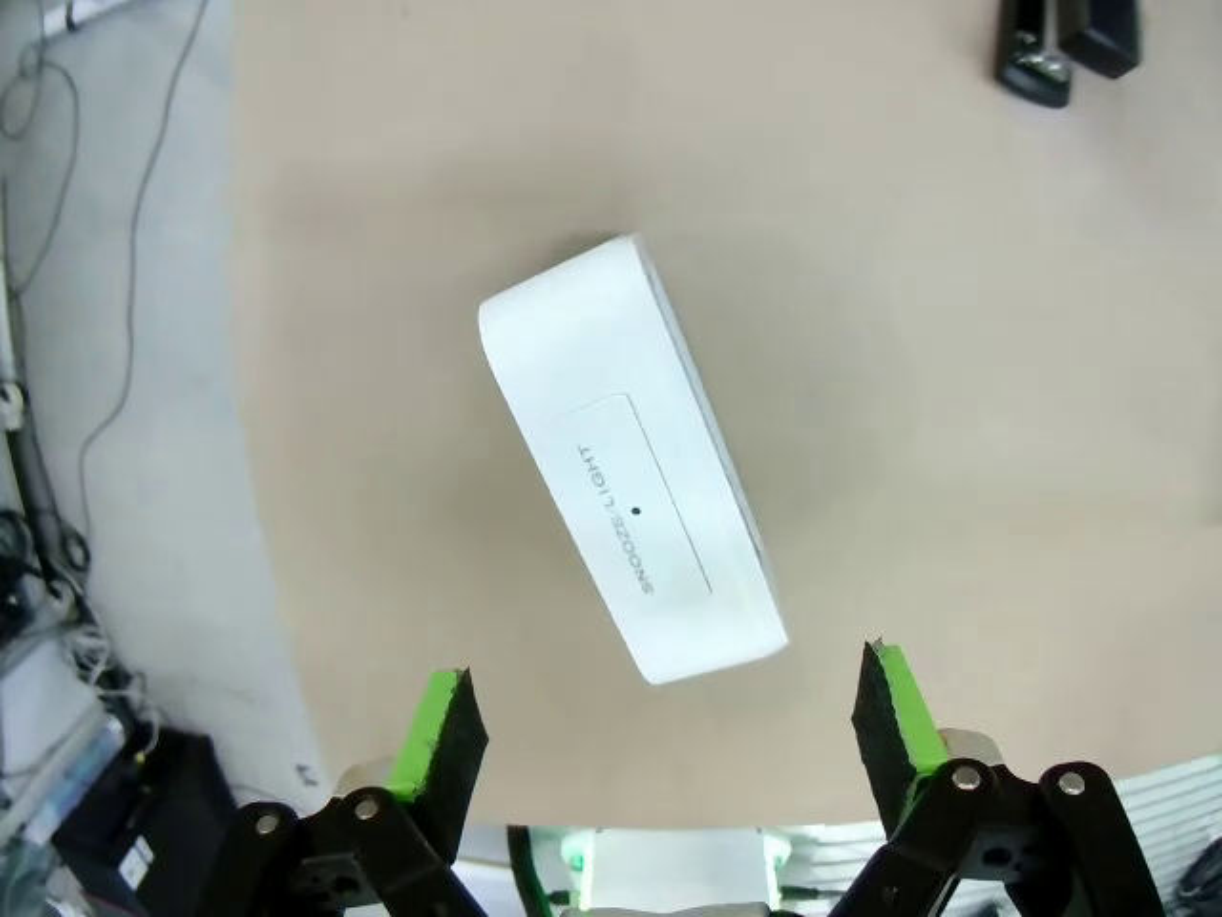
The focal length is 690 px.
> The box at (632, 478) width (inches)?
1.9 inches
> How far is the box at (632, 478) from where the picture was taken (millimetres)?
186 millimetres
